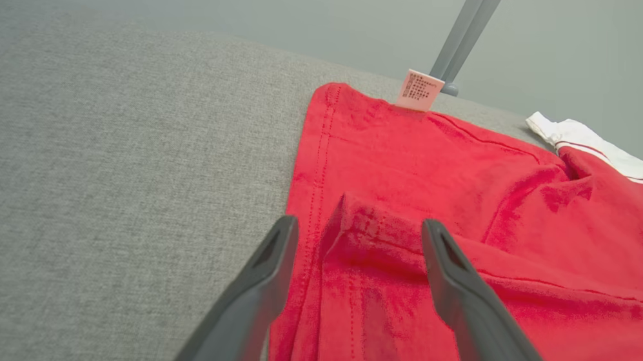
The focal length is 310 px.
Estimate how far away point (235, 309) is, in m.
0.069
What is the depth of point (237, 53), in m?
0.234
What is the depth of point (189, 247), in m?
0.128
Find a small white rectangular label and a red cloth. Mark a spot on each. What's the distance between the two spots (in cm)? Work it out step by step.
Small white rectangular label: at (422, 87), depth ≈ 20.3 cm
Red cloth: at (597, 248), depth ≈ 19.9 cm
Difference across the image ≈ 15.4 cm
Depth difference = 20.3 − 19.9 = 0.4 cm
Total distance = √(difference across the image² + depth difference²) = √(15.4² + 0.4²) = 15.4 cm
